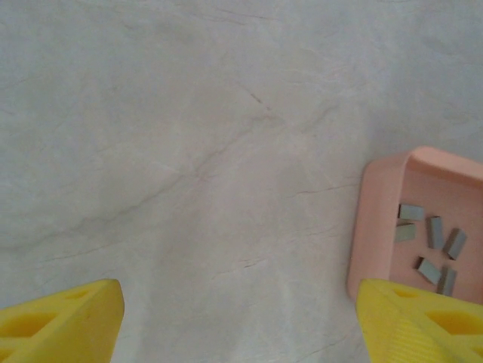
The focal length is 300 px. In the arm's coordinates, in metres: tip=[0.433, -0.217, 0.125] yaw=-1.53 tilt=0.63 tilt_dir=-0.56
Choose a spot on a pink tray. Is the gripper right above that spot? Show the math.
Pink tray: pixel (438, 181)
Spot straight below the gripper: (176, 247)
Offset right in the picture ~ 0.235 m
Offset up in the picture ~ 0.043 m
Picture right, in the arm's axes = (cos(yaw), sin(yaw)) = (cos(-1.53), sin(-1.53)) = (0.041, -0.999)
Picture up, in the arm's axes = (-sin(yaw), cos(yaw)) = (0.999, 0.041)
Move = offset right * picture right + offset up * picture up = 0.235 * (0.041, -0.999) + 0.043 * (0.999, 0.041) = (0.053, -0.233) m
Target = tip + move = (0.433, -0.217) + (0.053, -0.233) = (0.486, -0.450) m
Distance to move = sqrt(0.053**2 + (-0.233)**2) = 0.239 m
Lined up (within 0.02 m)? 0.239 >= 0.02, so no
